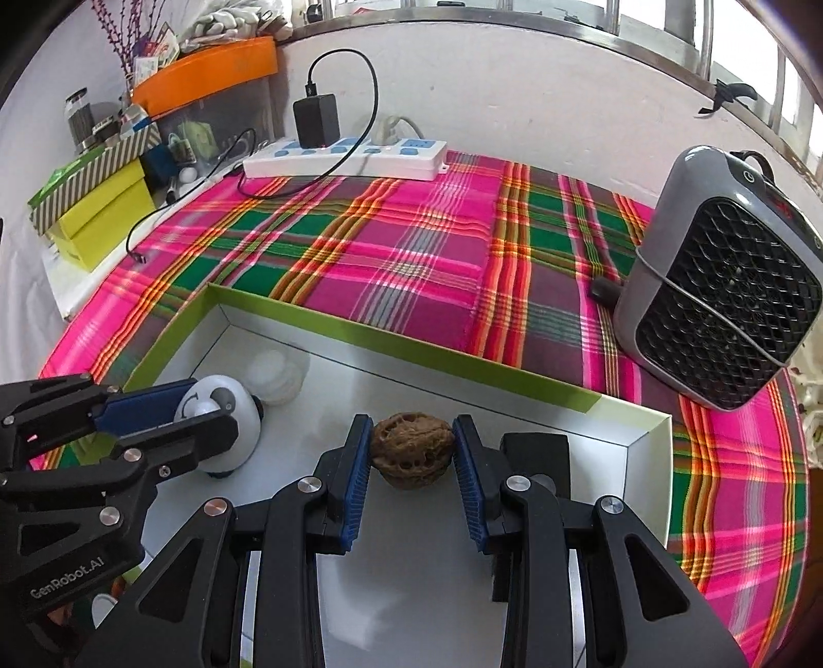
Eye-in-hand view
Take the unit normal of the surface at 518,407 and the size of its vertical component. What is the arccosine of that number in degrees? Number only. 88
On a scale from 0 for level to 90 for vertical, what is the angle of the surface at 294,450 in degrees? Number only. 1
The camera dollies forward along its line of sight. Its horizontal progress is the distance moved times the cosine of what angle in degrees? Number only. 51
